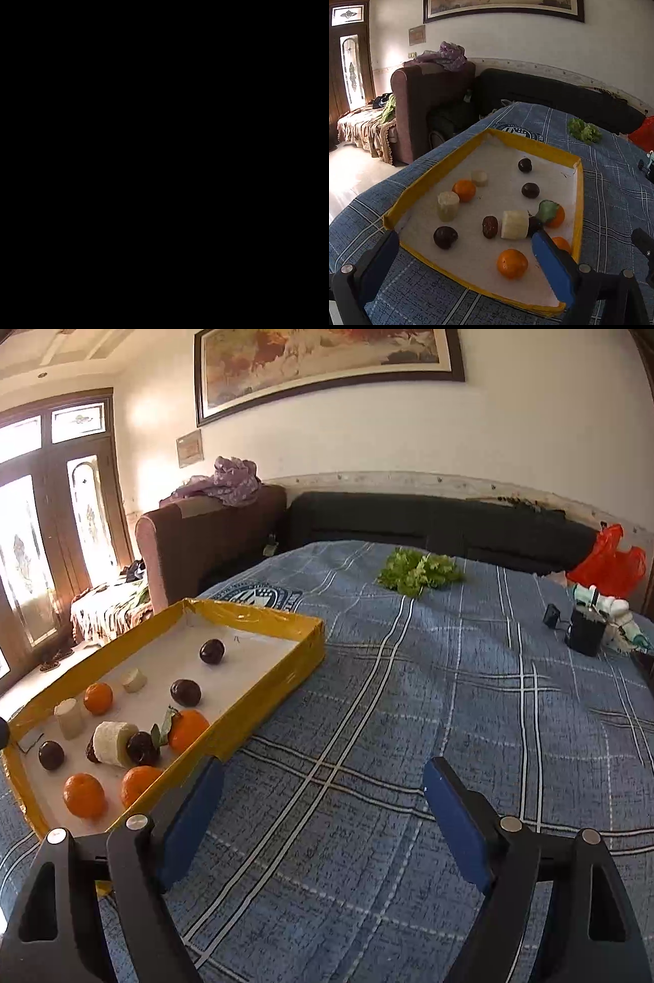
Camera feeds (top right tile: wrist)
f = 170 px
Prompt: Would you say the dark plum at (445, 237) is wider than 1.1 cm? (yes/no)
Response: yes

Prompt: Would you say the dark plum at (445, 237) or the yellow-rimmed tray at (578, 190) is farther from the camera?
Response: the yellow-rimmed tray

